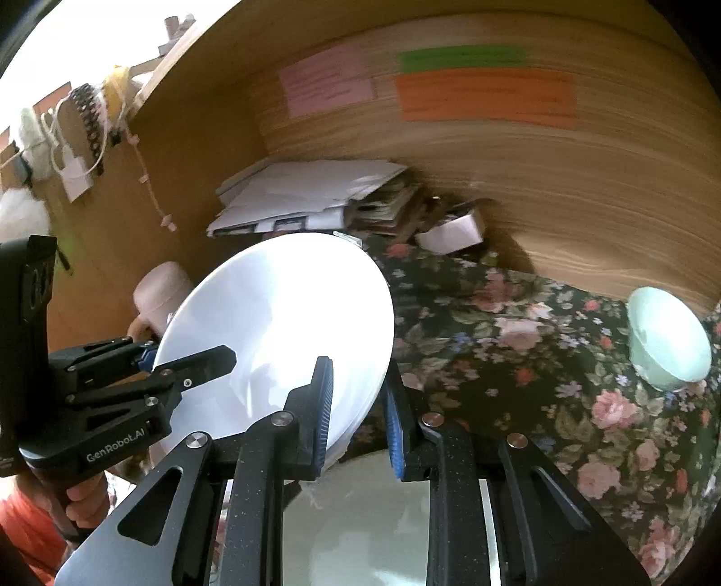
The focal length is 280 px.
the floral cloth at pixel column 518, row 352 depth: 10 inches.
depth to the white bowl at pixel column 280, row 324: 7 inches.
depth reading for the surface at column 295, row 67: 11 inches.
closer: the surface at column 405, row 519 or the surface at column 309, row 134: The surface at column 405, row 519.
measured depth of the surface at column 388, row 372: 4 inches.
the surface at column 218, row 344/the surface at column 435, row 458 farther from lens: The surface at column 218, row 344.
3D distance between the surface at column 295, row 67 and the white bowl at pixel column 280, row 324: 14 inches.
